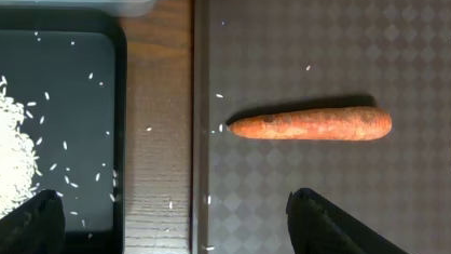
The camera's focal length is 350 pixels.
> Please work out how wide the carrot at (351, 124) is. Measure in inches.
1
